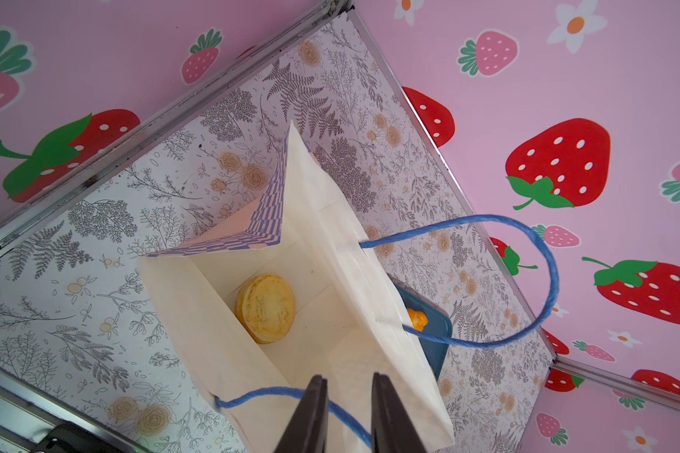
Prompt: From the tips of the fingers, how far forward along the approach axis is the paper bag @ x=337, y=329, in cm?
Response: 28.8

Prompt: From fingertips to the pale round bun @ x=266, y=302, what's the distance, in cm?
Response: 30.0

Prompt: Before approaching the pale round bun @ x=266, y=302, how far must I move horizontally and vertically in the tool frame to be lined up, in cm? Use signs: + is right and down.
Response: (-12.4, 15.3)

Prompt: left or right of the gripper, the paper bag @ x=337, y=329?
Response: left

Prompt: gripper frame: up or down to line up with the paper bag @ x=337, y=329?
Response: down

